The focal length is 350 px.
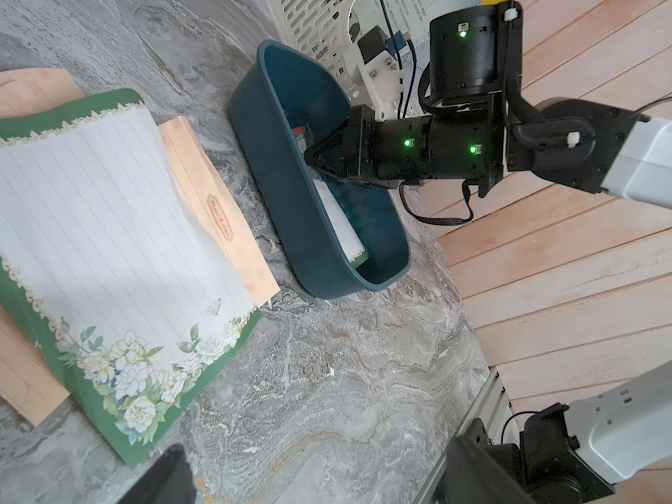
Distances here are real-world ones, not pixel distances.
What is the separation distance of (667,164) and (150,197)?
354 mm

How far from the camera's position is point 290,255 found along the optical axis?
12.73 inches

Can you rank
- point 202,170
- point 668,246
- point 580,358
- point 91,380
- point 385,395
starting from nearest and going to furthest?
point 91,380
point 202,170
point 385,395
point 668,246
point 580,358

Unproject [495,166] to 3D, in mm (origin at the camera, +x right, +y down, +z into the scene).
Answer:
(132, -67, 299)

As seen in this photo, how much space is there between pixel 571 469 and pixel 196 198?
442 millimetres

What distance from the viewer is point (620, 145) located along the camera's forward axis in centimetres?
26.3

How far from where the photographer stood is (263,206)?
332mm

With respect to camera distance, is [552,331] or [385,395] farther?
[552,331]

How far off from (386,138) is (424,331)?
0.946ft

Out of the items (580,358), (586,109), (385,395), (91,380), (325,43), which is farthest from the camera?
(580,358)

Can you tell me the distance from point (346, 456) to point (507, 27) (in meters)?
0.341

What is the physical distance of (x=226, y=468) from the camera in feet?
0.702

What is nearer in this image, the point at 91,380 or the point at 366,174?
the point at 91,380

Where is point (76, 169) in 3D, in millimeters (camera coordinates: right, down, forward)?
(-139, -41, 180)

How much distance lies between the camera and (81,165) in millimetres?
182

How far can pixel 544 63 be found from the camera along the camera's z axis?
670 millimetres

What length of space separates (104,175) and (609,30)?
80.2cm

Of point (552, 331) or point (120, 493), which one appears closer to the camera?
point (120, 493)

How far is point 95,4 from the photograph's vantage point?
261mm

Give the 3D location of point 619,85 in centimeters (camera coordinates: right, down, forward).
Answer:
(48.2, -26.6, 62.2)

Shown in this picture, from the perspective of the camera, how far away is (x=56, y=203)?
17.0 centimetres

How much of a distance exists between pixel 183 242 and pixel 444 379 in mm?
427

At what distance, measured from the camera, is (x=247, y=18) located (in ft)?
1.438
